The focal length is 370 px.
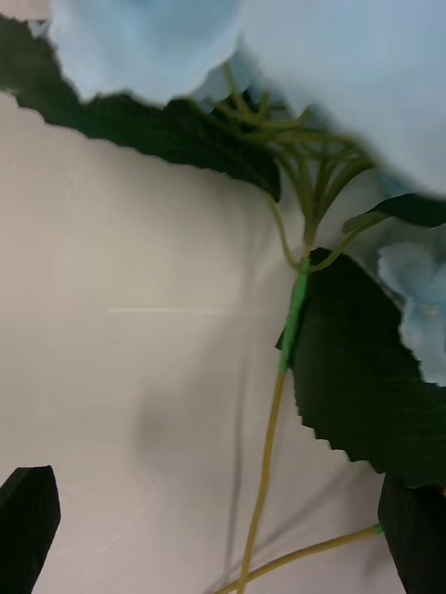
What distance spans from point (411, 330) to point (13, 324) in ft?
0.497

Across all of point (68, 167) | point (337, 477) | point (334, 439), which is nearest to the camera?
point (334, 439)

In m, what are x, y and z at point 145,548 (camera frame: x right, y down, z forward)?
(-0.037, 0.125, 0.179)

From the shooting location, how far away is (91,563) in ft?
0.589

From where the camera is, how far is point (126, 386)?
0.160m

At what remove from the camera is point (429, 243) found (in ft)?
0.467

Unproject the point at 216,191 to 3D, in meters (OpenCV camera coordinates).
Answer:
(-0.002, -0.042, 0.144)

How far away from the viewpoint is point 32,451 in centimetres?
16.5

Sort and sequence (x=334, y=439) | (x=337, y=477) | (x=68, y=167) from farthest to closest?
(x=337, y=477) → (x=68, y=167) → (x=334, y=439)

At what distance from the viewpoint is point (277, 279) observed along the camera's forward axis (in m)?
0.153

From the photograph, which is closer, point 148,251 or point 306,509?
point 148,251

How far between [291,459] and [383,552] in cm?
7.6

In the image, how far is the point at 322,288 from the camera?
131 millimetres

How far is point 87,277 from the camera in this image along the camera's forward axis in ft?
0.489

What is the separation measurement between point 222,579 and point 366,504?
8.3 cm

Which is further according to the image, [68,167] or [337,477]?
[337,477]

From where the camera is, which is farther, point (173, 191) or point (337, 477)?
point (337, 477)

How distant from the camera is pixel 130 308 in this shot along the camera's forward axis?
152 millimetres

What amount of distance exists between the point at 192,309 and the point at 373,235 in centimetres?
8.0

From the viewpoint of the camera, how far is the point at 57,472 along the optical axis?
0.168 meters

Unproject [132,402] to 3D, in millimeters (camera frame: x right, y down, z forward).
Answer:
(-39, 47, 162)

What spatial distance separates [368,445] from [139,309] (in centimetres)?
9.8

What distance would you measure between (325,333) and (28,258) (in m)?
0.119
